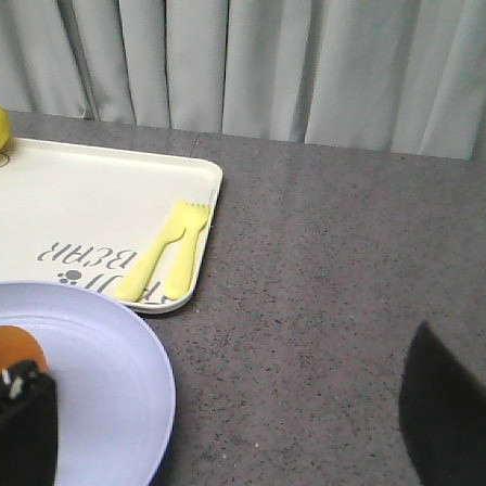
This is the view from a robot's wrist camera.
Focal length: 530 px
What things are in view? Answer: Plate, orange object, tray, yellow utensils, yellow object, curtain, gripper
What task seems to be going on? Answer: Perhaps handling tableware or toy food
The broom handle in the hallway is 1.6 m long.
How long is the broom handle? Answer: 1.6 m
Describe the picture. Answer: A gripper is over a dark speckled surface with a pale plate holding an orange object, and a cream tray with yellow utensils sits behind it in front of a light curtain.
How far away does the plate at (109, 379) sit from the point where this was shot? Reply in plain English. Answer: Looks like 14.4 inches.
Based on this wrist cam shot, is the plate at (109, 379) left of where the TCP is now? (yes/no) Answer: Yes.
